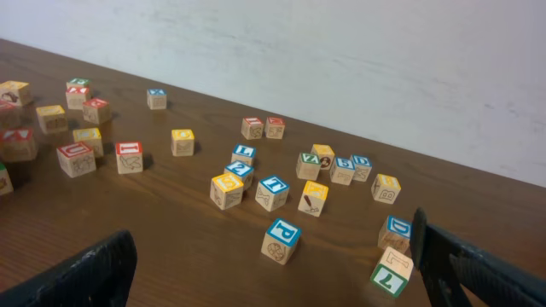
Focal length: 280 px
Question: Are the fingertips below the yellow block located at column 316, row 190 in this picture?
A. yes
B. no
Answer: A

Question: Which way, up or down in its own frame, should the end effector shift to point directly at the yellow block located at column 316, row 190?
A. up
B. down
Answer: B

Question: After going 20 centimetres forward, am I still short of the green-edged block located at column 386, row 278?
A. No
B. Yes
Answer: A

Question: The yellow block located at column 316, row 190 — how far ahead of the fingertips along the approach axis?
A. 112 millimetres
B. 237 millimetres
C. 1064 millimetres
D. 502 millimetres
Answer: B

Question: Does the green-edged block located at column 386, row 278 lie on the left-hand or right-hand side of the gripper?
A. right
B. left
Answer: A

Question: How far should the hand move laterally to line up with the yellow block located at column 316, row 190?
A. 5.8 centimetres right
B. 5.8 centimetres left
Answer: A

